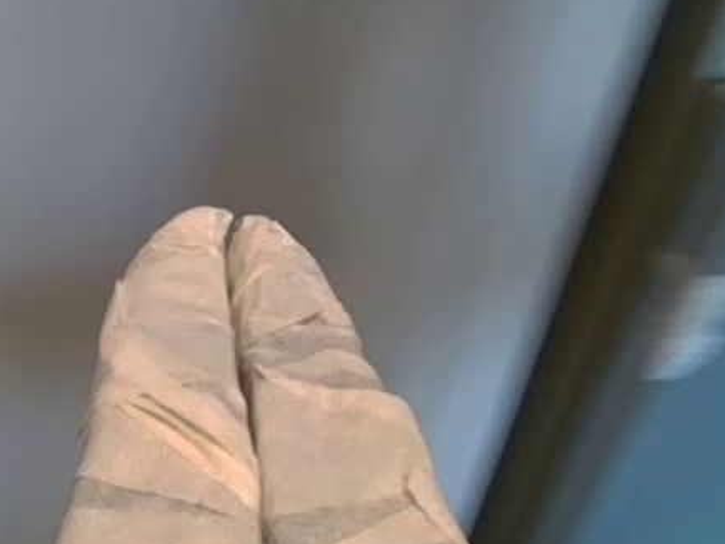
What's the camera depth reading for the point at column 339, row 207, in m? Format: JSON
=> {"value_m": 0.687}
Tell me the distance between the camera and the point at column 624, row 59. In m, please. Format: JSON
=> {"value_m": 0.686}
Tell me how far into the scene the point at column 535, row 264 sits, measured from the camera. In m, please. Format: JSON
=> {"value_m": 0.790}
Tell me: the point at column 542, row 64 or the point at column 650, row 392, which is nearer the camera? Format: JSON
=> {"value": "point at column 542, row 64"}
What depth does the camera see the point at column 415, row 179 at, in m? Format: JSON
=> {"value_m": 0.687}
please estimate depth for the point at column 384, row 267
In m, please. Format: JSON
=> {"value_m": 0.734}
